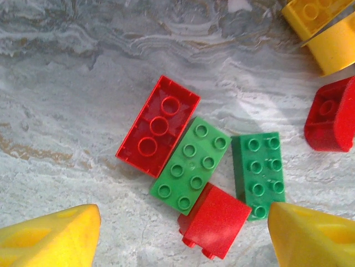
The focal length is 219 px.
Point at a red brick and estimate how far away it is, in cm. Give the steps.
Position in the image: (213, 220)
Edge pixels: (197, 245), (227, 193)
Apparent size = √((227 - 197)² + (245 - 193)²) = 60 px
True size ≈ 3.8 cm
Depth = focal length · true size / apparent size = 219 · 3.8 / 60 = 13.9 cm
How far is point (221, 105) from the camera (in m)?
0.179
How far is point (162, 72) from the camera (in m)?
0.173
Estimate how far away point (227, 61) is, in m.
0.181
